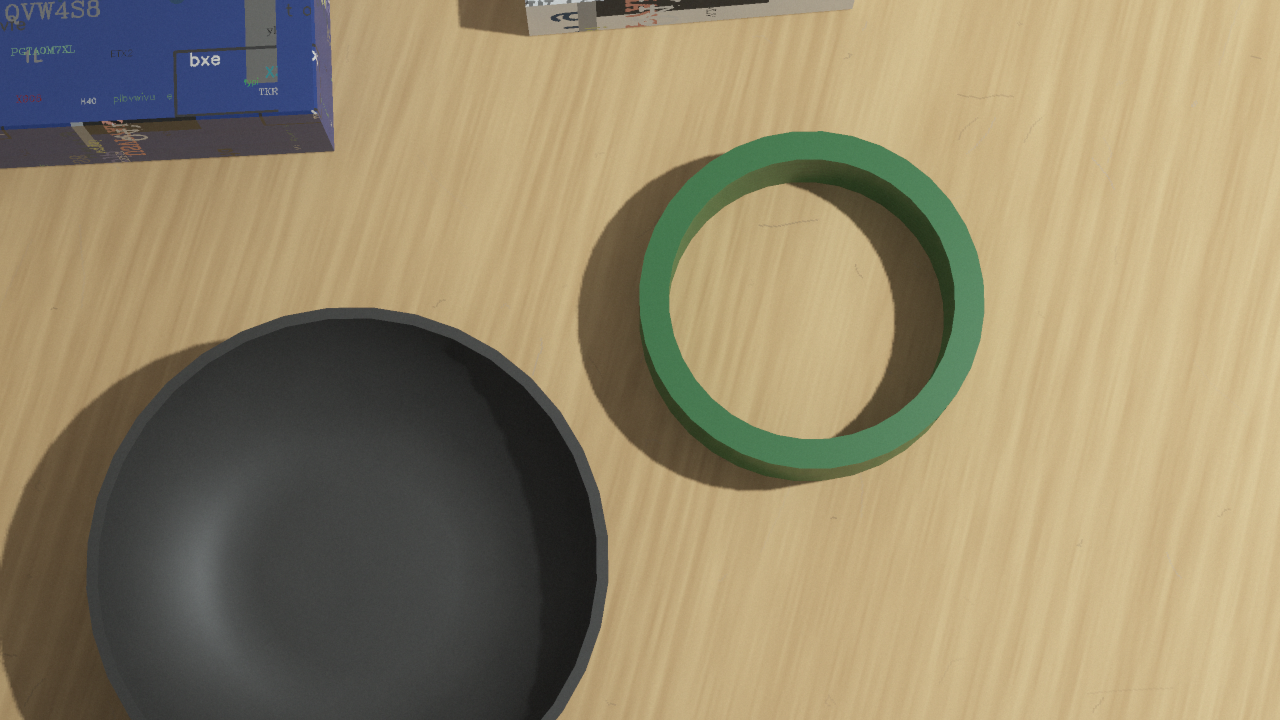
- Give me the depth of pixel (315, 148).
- 26.5 inches
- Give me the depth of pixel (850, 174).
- 26.0 inches
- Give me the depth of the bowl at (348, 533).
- 25.8 inches
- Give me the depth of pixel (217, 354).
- 25.0 inches
